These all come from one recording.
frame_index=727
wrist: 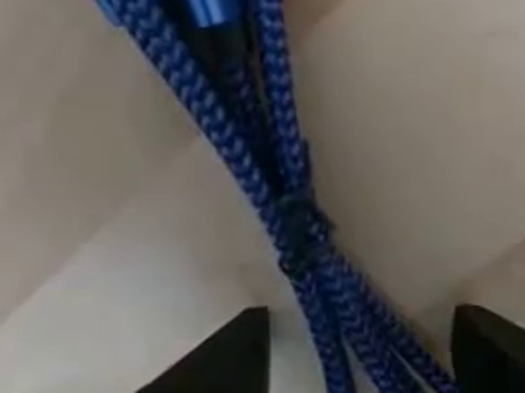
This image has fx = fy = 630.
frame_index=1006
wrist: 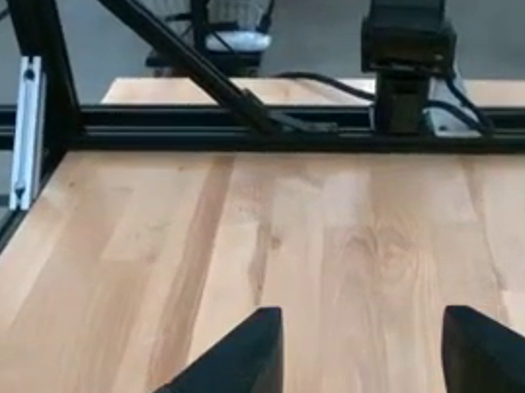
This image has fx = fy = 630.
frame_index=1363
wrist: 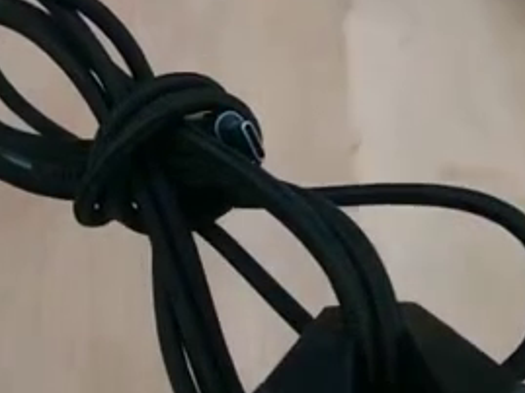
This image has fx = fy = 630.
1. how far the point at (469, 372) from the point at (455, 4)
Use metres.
0.345 metres.
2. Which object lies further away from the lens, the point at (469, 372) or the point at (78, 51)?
The point at (78, 51).
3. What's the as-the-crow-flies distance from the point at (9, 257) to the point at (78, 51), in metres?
0.164 metres.
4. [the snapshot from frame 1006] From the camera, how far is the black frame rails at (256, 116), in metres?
0.644 metres.
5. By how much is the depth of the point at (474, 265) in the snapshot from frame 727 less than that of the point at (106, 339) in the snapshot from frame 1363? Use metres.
0.165 metres.
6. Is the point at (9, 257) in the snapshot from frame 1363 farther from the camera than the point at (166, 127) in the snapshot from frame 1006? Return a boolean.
False
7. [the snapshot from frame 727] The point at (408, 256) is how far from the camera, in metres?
0.090 metres.
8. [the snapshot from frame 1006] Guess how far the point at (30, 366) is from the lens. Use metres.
0.434 metres.
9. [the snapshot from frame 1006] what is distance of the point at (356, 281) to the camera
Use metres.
0.488 metres.
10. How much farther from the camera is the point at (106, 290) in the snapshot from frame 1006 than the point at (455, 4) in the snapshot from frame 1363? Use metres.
0.116 metres.
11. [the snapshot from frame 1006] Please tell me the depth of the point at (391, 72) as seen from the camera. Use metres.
0.615 metres.
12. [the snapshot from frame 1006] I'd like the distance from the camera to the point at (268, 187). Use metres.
0.601 metres.
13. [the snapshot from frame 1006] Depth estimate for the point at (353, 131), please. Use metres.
0.647 metres.
